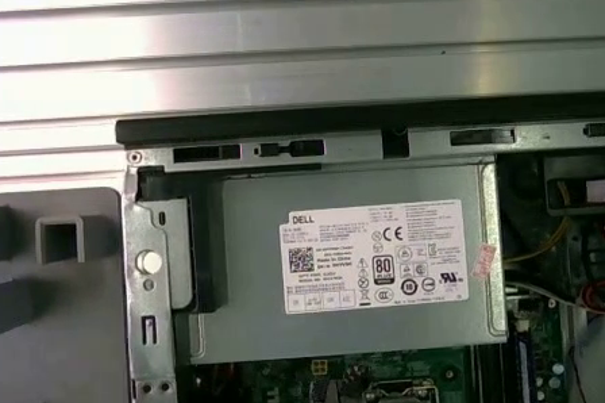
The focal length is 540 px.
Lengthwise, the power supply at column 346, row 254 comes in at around 12.5cm.
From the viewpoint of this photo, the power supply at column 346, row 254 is 22.3cm away.
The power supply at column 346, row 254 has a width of 7.9cm.
